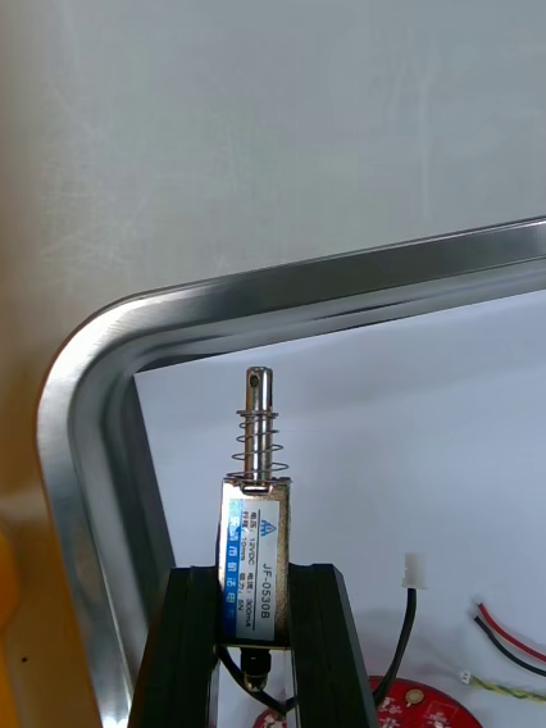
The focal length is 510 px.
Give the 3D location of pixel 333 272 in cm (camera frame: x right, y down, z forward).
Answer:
(1.7, -2.6, 14.3)

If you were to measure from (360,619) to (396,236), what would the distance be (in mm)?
137

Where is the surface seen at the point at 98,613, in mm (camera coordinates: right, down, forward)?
(-50, 71, 144)

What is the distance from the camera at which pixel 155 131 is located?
0.535ft

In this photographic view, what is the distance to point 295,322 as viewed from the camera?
15.9 cm

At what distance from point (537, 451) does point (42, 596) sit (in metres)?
0.183

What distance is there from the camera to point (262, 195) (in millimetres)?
169

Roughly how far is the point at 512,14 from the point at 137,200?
147 millimetres

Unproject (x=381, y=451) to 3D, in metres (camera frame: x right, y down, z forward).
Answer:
(0.038, 0.031, 0.180)

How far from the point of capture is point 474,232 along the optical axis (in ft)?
0.479

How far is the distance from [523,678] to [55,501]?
182 mm

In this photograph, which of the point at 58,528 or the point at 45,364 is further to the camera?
the point at 45,364

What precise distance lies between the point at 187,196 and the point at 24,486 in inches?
4.44

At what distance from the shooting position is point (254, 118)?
166 millimetres

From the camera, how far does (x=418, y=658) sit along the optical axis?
0.189m

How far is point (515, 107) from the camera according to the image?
177 millimetres

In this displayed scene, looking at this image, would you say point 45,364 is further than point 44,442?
Yes

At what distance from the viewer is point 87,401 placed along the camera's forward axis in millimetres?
145

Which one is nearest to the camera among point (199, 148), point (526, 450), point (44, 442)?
point (44, 442)

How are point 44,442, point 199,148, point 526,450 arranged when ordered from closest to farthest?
point 44,442, point 199,148, point 526,450

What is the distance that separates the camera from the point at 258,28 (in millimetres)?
164

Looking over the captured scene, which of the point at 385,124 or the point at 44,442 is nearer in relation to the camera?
the point at 44,442

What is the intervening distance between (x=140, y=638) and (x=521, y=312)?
0.168 m
